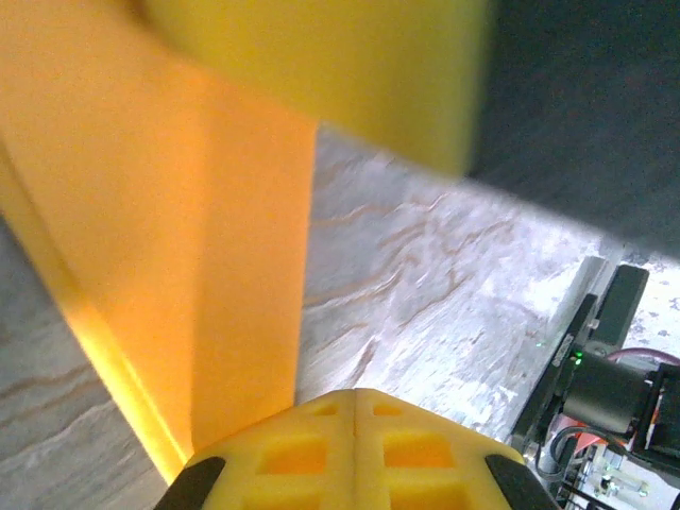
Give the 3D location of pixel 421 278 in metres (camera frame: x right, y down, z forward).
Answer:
(0.022, 0.007, 0.123)

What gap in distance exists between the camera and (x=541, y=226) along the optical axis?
21.3 cm

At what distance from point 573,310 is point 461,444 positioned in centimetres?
37.6

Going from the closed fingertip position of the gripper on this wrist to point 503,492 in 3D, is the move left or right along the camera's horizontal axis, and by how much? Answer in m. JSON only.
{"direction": "right", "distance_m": 0.019}

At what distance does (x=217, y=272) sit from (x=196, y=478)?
1.18 inches

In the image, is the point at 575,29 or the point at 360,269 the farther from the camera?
the point at 360,269

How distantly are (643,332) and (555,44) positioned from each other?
2.502 feet

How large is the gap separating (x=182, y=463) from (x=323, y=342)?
0.037m

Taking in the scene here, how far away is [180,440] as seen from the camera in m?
0.070

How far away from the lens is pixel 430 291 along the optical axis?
5.16 inches

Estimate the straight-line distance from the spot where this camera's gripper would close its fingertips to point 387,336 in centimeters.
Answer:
2.9

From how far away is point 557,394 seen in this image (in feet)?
1.169

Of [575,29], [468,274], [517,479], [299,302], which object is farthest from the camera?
[468,274]

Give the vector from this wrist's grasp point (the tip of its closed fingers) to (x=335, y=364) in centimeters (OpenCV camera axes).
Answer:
(-0.4, -0.9, 0.8)

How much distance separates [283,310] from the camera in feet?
0.267

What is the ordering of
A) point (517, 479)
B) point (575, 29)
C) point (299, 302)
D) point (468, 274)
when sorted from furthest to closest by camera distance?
point (468, 274)
point (299, 302)
point (517, 479)
point (575, 29)

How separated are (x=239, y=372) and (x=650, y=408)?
14.91 inches

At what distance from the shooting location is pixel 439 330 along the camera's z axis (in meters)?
0.145

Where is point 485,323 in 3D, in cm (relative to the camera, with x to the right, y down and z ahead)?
(6.2, 3.0, 18.4)

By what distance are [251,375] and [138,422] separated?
0.070 feet

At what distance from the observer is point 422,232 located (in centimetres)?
11.6

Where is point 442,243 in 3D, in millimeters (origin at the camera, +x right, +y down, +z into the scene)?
(30, -4, 128)

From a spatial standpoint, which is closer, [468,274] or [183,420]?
[183,420]

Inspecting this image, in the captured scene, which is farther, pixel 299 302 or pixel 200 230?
pixel 299 302

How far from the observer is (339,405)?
81 millimetres

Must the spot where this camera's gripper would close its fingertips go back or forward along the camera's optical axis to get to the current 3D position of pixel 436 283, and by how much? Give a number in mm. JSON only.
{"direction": "forward", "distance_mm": 39}

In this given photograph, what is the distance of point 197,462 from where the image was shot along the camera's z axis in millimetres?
62
